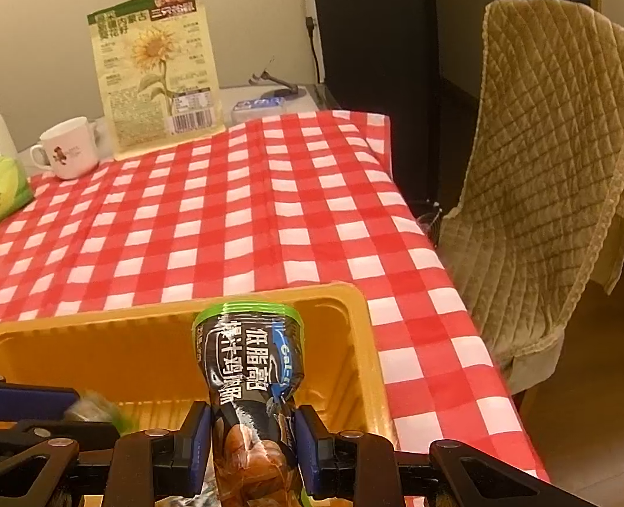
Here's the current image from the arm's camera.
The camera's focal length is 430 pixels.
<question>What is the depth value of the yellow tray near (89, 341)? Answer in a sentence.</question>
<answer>The camera's distance to the yellow tray near (89, 341) comes out to 26.4 centimetres.</answer>
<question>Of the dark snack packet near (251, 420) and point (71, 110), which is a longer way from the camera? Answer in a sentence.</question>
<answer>Between the dark snack packet near (251, 420) and point (71, 110), the more distant from the lens is point (71, 110).</answer>
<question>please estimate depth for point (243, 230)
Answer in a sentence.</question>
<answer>Point (243, 230) sits 44.6 centimetres from the camera.</answer>
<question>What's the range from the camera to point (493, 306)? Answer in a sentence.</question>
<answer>In this image, the depth of point (493, 306) is roughly 80.3 centimetres.</answer>
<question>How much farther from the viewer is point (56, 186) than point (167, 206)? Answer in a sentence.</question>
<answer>From the viewpoint, point (56, 186) is farther than point (167, 206) by approximately 10.8 centimetres.</answer>
